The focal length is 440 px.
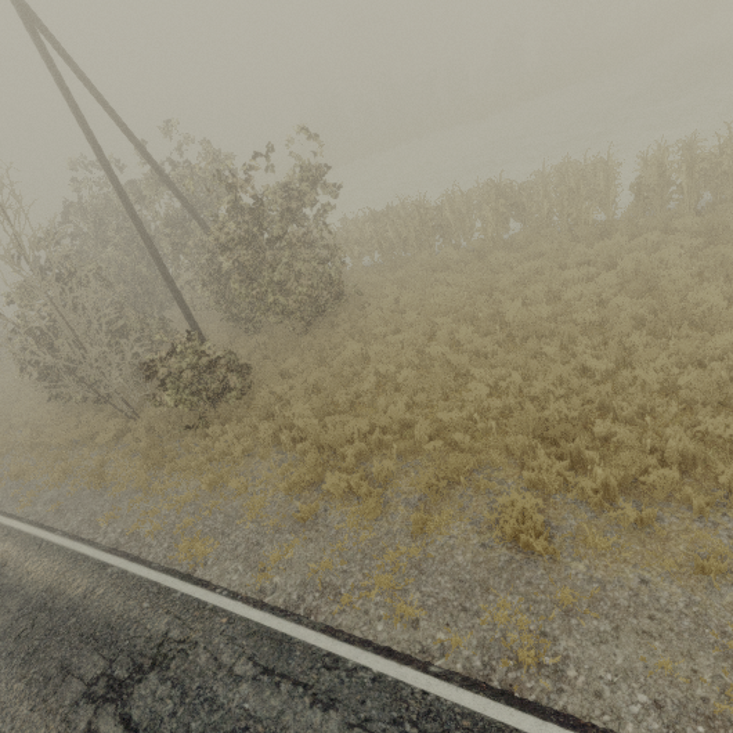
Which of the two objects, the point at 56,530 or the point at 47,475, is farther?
the point at 47,475

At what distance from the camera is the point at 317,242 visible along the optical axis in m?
14.5

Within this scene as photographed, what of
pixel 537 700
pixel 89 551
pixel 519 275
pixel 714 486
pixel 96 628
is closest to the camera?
pixel 537 700

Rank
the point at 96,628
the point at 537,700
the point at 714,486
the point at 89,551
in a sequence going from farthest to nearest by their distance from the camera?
the point at 89,551 → the point at 96,628 → the point at 714,486 → the point at 537,700

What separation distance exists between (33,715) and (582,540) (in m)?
8.62

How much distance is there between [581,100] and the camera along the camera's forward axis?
31.6 m

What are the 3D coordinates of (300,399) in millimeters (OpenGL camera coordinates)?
(-1715, -847, -11307)

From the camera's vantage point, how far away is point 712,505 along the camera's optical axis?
609cm

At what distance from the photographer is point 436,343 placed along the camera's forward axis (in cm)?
1178

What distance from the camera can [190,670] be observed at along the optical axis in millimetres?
6259

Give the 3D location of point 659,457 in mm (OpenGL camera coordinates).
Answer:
(4365, -1367, -6815)

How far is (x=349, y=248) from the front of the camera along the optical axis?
1832 cm

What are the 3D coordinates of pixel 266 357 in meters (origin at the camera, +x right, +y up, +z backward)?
(-3.48, 0.30, -15.08)

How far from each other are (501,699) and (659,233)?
11.8 meters

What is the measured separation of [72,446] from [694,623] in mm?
16526

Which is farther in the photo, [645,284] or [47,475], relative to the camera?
[47,475]

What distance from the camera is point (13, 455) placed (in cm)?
1537

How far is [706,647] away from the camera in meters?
4.85

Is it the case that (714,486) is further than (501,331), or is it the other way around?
(501,331)

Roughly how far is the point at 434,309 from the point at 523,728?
9.50 metres
